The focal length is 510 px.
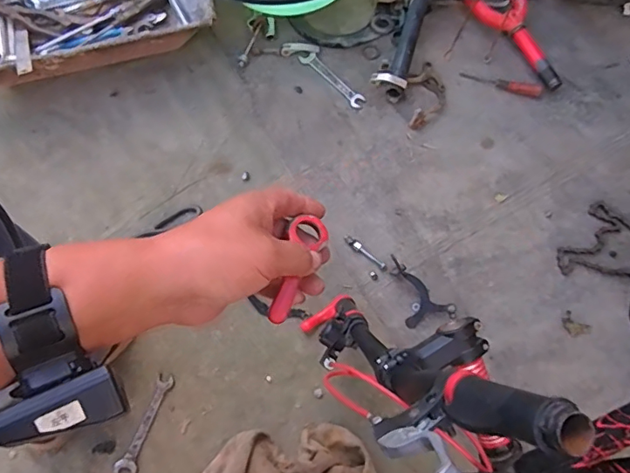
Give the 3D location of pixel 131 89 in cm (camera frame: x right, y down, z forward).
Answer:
(-33.5, -26.8, 92.3)

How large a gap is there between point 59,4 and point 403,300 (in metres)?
0.84

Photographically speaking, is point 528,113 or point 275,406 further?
point 528,113

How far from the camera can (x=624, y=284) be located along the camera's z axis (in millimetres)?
794

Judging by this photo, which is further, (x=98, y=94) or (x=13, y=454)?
(x=98, y=94)

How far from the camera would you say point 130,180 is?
0.87 metres

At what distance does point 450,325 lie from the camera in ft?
1.69

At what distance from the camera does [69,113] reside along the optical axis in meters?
0.91

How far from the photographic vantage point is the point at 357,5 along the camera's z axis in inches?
37.92

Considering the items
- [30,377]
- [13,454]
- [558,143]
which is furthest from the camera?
[558,143]

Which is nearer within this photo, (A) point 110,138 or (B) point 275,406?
(B) point 275,406

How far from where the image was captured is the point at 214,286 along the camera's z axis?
31.9 centimetres

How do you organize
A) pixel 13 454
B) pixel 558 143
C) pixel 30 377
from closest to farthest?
pixel 30 377, pixel 13 454, pixel 558 143

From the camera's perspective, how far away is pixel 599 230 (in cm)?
81.7

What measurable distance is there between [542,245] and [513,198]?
0.09m

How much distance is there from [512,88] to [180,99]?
0.59 m

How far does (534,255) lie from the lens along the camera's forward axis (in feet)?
2.65

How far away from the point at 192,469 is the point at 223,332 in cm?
19.5

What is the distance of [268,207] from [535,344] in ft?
1.89

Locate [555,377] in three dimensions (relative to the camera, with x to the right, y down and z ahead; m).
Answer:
(0.359, 0.210, 0.754)

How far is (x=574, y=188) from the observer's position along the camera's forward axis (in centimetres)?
84.3

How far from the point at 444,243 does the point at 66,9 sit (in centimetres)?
82.5

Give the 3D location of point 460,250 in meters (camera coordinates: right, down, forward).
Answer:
(0.234, 0.022, 0.815)
